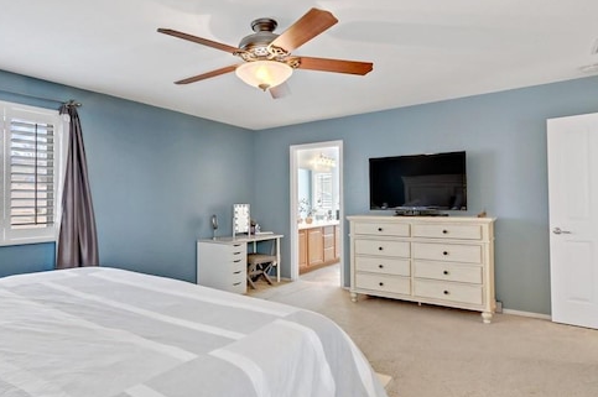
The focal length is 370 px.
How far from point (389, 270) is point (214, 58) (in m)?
2.91

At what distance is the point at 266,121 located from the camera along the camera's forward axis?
5.32m

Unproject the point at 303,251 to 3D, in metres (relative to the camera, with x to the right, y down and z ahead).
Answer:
(0.07, 0.89, 6.16)

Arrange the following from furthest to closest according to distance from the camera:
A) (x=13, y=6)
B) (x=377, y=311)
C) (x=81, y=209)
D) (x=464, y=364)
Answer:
1. (x=377, y=311)
2. (x=81, y=209)
3. (x=464, y=364)
4. (x=13, y=6)

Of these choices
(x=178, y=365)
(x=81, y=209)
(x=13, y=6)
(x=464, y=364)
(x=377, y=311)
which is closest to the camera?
(x=178, y=365)

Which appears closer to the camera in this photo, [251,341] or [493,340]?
[251,341]

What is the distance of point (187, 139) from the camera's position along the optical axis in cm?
476

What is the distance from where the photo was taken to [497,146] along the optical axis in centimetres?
409

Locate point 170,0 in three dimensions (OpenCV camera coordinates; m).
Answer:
(-0.74, -1.13, 2.06)

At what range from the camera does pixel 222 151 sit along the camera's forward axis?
17.4 ft

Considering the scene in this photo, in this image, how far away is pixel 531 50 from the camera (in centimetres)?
294

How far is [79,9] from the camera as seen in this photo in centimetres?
214

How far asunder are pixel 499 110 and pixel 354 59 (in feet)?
6.59

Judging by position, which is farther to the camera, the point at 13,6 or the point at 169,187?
the point at 169,187

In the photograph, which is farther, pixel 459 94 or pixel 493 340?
pixel 459 94

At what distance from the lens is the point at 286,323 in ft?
4.79

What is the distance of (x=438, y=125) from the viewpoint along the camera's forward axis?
441 centimetres

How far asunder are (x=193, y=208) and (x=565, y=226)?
4.12 meters

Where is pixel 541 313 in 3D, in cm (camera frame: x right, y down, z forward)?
(245, 117, 384)

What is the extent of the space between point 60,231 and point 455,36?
369 cm

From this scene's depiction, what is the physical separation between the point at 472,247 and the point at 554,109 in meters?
1.61

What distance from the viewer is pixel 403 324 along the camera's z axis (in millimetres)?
3606

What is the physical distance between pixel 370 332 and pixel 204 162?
3058mm
